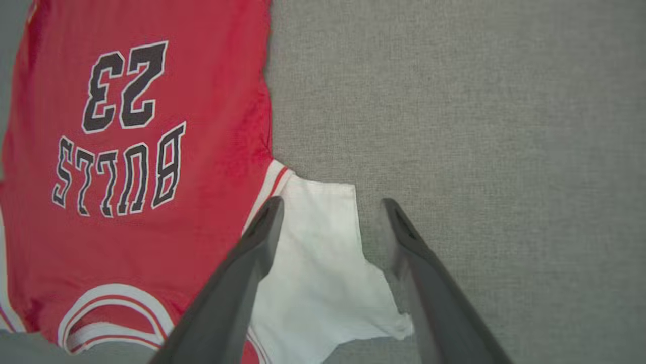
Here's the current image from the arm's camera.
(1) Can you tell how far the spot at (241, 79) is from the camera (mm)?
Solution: Approx. 200 millimeters.
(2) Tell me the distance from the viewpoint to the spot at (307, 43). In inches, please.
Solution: Approx. 7.7 inches.
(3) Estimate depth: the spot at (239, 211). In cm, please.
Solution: Approx. 19.1 centimeters.
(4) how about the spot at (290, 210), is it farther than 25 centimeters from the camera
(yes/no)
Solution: No.
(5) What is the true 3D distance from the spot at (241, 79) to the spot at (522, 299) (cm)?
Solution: Approx. 25.6 centimeters.
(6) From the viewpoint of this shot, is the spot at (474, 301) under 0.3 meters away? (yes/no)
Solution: Yes.
